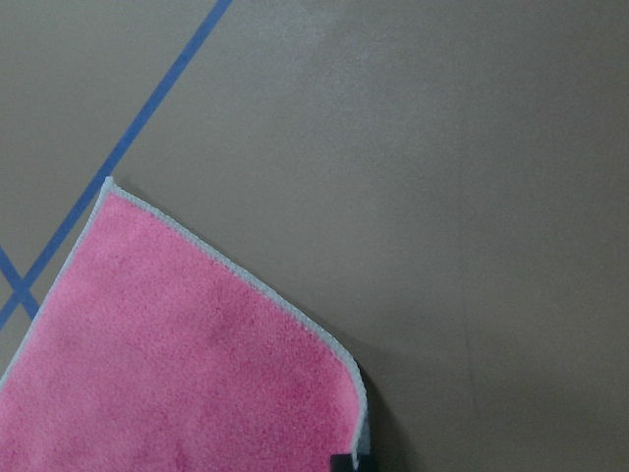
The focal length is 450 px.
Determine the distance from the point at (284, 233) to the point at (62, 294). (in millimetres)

Just about 153 millimetres.

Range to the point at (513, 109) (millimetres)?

It's roughly 199 millimetres from the lens.

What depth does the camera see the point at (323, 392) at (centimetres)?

Roughly 20.5 centimetres.

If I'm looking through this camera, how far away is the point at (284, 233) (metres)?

0.232 metres or so.

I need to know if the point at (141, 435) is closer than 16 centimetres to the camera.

no

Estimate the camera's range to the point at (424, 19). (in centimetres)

It's roughly 22.3 centimetres from the lens.

